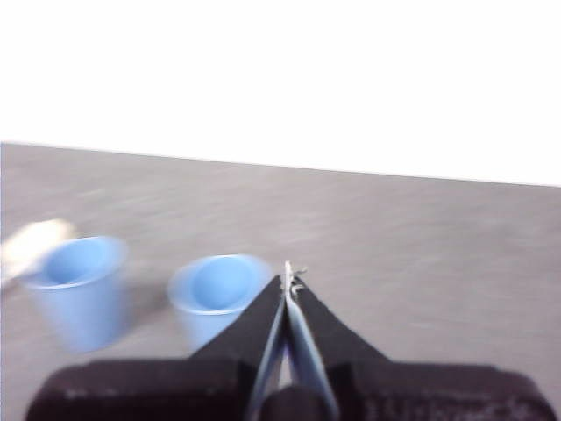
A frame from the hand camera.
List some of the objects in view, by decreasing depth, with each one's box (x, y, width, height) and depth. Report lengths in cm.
beige object: [2, 219, 75, 68]; 54.0 cm
blue cup: [168, 255, 104, 97]; 40.0 cm
blue cup: [25, 237, 102, 115]; 38.3 cm

